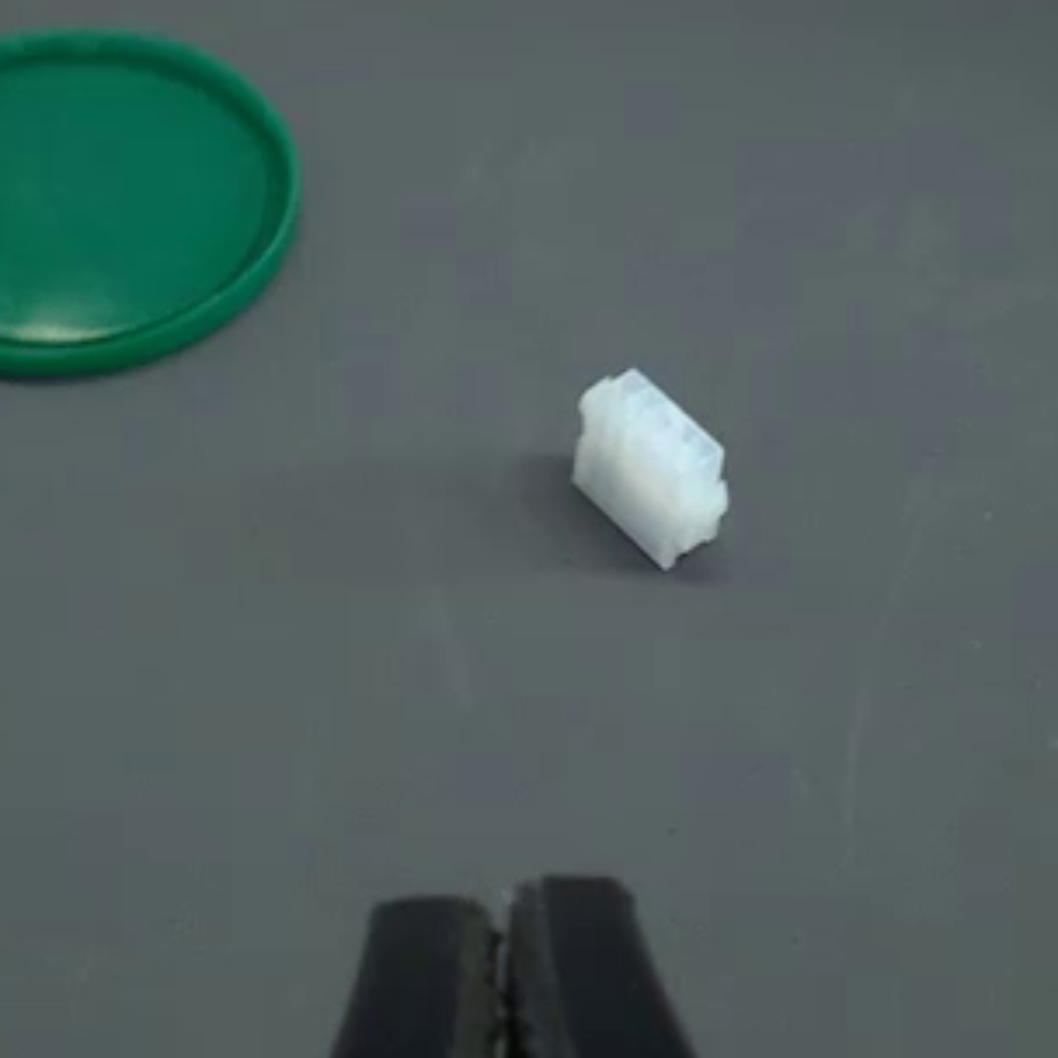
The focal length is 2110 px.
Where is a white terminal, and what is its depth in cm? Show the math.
Location: (652, 471)
Edge pixels: (582, 400), (715, 532)
Apparent size = √((715 − 582)² + (532 − 400)²) = 187 px
True size ≈ 3.2 cm
Depth = focal length × true size / apparent size = 2110 × 3.2 / 187 = 36.1 cm
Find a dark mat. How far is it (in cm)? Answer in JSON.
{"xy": [958, 791], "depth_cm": 33.1}
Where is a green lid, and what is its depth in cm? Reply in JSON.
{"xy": [60, 200], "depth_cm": 40.3}
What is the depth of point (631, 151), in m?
0.417
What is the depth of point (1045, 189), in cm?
41.1
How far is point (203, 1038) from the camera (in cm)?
30.7
